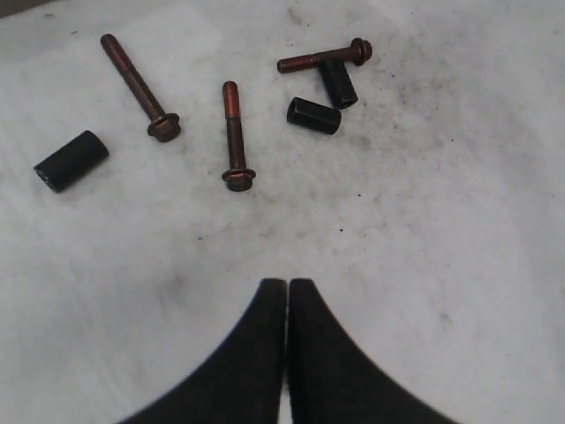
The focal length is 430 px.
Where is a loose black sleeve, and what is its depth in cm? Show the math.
Location: (71, 159)
Opposite edges: (44, 181), (101, 141)
Apparent size = √((101 − 44)² + (181 − 141)²) = 70 px
True size ≈ 3.5 cm
Depth = focal length × true size / apparent size = 430 × 3.5 / 70 = 21.5 cm
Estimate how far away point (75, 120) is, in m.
0.249
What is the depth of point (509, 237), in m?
0.337
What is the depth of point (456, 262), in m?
0.313
